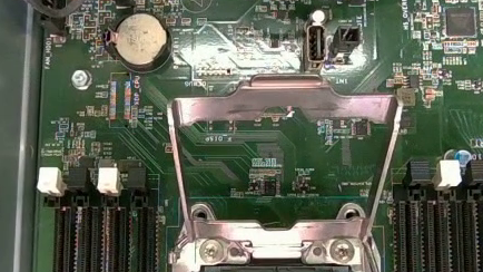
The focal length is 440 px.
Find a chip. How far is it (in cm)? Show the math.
Position in the image: (461, 22)
Edges: (445, 22), (475, 22)
Span in the image = 475 - 445 = 30 px
True span ≈ 1.1 cm
Distance = focal length * true span / span in the image = 440 * 1.1 / 30 = 16.1 cm
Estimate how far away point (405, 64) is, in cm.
16.8
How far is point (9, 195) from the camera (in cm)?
15.3
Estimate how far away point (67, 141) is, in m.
0.168
